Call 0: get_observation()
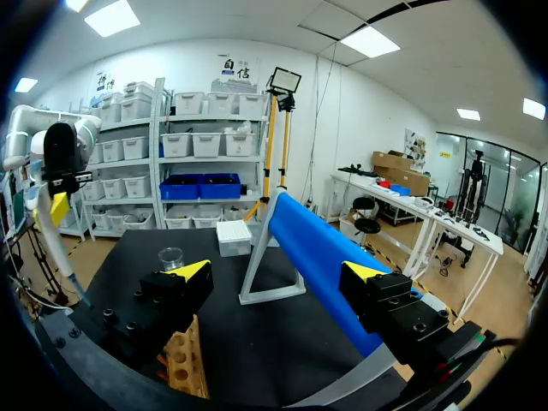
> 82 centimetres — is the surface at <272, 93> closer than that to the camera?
No
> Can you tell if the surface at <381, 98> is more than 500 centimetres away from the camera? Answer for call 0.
No
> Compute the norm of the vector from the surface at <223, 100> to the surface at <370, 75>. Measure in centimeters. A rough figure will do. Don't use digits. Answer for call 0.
Two hundred sixty-nine centimetres
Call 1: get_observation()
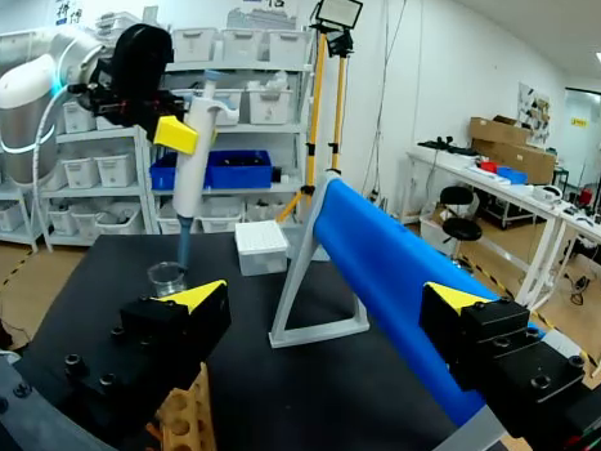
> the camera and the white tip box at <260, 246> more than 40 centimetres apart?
Yes
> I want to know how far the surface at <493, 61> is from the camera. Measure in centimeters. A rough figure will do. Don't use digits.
Two hundred thirty-four centimetres
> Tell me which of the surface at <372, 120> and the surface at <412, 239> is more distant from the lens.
The surface at <372, 120>
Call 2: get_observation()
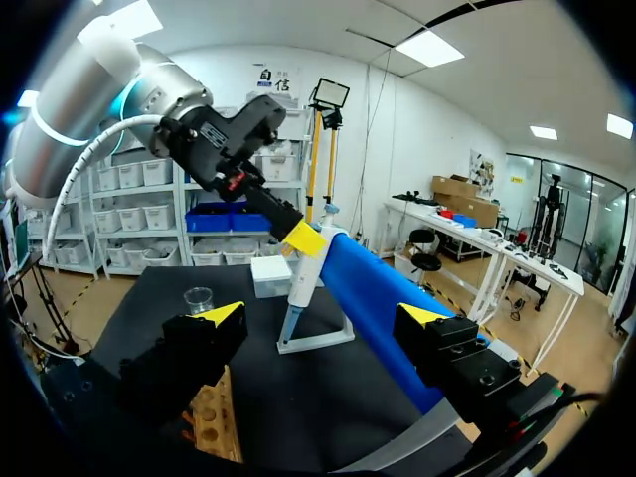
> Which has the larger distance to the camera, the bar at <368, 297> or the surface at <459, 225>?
The surface at <459, 225>
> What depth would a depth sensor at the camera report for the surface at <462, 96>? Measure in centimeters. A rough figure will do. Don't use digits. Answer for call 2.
Two hundred twenty-seven centimetres
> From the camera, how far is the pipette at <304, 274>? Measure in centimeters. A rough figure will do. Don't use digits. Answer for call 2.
Twenty-seven centimetres
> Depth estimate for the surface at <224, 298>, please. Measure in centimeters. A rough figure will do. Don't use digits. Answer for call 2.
Fifty-one centimetres
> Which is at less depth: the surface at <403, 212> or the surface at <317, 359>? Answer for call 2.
The surface at <317, 359>
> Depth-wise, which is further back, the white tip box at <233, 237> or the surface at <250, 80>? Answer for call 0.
The surface at <250, 80>
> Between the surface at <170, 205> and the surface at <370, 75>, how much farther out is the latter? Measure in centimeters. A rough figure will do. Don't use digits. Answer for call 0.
Forty-eight centimetres
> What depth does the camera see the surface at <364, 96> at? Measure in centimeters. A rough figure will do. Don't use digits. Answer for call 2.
Two hundred twenty-three centimetres
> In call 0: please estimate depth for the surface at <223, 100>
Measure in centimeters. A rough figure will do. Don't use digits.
One hundred fifty-two centimetres
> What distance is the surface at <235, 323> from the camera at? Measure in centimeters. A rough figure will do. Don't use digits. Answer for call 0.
Thirty-one centimetres
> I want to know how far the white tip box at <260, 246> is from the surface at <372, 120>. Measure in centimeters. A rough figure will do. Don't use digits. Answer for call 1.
Two hundred twenty-three centimetres
